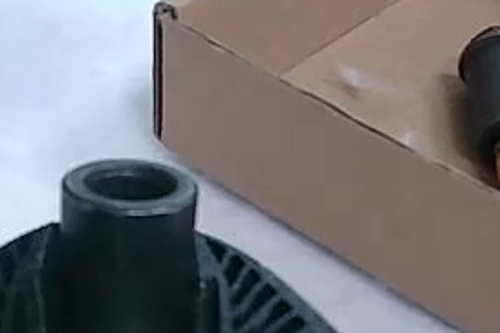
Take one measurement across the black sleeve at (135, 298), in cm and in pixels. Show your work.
True size: about 2.6 cm
Edges: (44, 298), (218, 298)
Apparent size = 218 - 44 = 174 px
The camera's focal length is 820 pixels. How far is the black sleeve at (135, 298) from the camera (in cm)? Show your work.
Depth = focal length * true size / apparent size = 820 * 2.6 / 174 = 12.3 cm
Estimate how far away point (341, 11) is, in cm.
26.1
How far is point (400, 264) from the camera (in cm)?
18.0
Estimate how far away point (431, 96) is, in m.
0.247
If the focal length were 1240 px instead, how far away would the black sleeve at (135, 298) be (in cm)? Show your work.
Depth = focal length * true size / apparent size = 1240 * 2.6 / 174 = 18.5 cm
